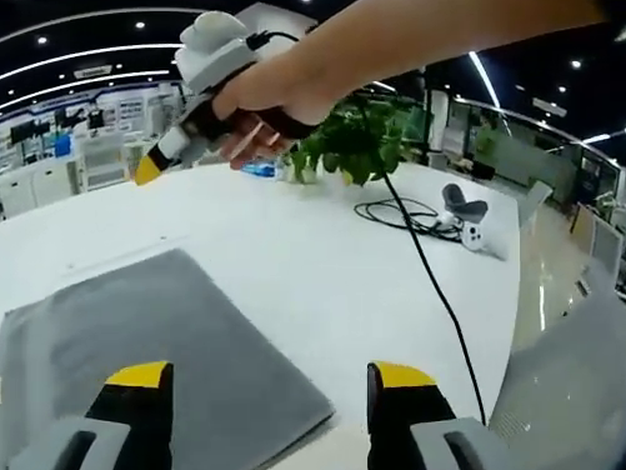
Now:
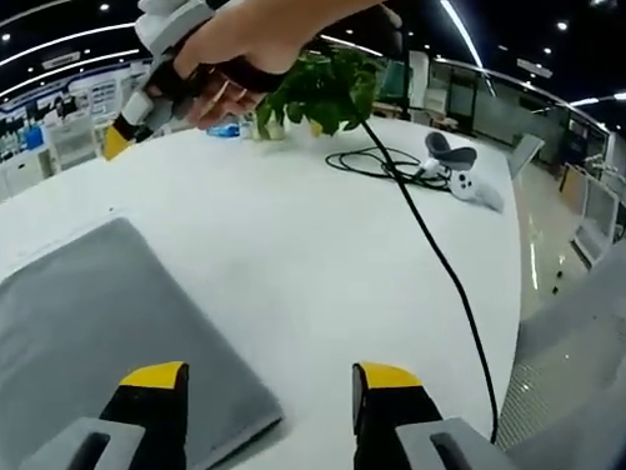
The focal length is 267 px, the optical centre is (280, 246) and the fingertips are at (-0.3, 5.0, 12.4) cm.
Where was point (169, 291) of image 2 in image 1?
[228, 314]
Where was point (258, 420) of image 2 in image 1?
[311, 417]
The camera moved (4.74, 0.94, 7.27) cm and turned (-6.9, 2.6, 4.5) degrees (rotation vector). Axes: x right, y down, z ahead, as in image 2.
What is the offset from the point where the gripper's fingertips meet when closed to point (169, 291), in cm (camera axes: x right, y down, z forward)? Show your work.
In image 1: (228, 314)
Lens distortion: too large to triangulate
Estimated depth ≈ 25.2 cm
Right of the camera ≈ -11.4 cm
Down from the camera ≈ 4.6 cm
Offset = (right, down, depth) - fingertips = (-11.4, 4.6, 25.2) - (-0.3, 5.0, 12.4) = (-11.1, -0.4, 12.8) cm
Between the fingers? no
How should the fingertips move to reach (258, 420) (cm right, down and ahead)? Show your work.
In image 1: (311, 417)
Lens distortion: too large to triangulate
Estimated depth ≈ 15.2 cm
Right of the camera ≈ -1.5 cm
Down from the camera ≈ 11.8 cm
Offset = (right, down, depth) - fingertips = (-1.5, 11.8, 15.2) - (-0.3, 5.0, 12.4) = (-1.2, 6.8, 2.8) cm
Between the fingers? no
